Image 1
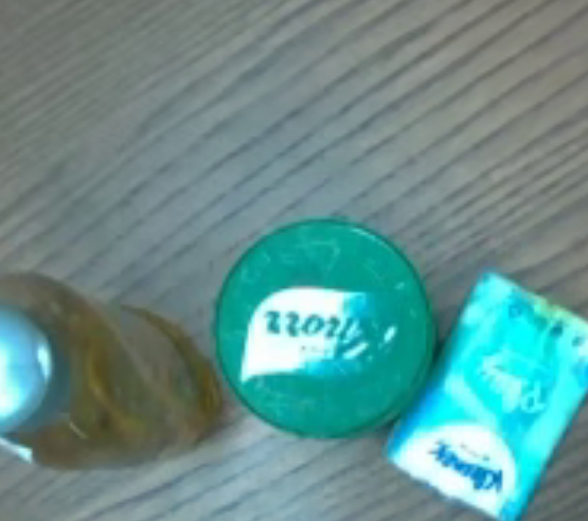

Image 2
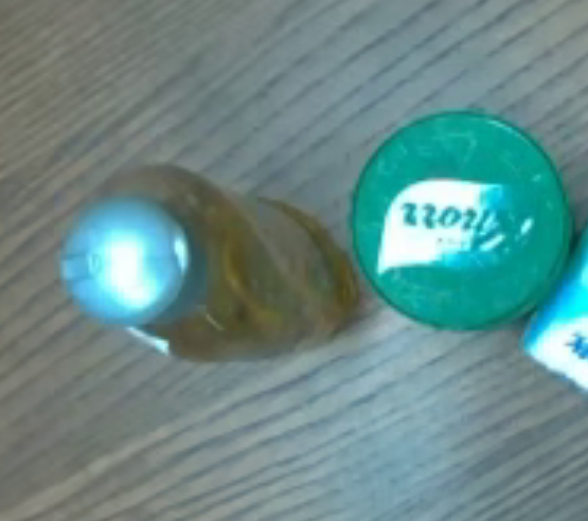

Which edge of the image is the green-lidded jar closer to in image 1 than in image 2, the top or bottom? bottom
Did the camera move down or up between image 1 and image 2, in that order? down
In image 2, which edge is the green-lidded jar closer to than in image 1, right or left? right
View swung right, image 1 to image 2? no
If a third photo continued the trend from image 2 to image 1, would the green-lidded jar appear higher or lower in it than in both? lower
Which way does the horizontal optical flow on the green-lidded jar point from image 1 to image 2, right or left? right
